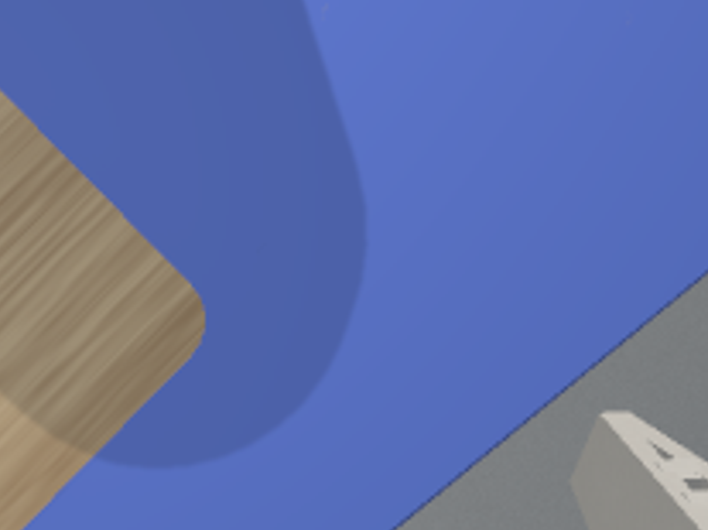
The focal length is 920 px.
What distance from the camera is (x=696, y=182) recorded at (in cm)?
26.5

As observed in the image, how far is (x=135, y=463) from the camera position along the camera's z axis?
21.7cm

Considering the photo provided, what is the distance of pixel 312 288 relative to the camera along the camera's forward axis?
9.03 inches

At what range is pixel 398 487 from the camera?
242 mm

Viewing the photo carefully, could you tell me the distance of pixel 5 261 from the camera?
0.20m

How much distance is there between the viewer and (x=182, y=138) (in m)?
0.21
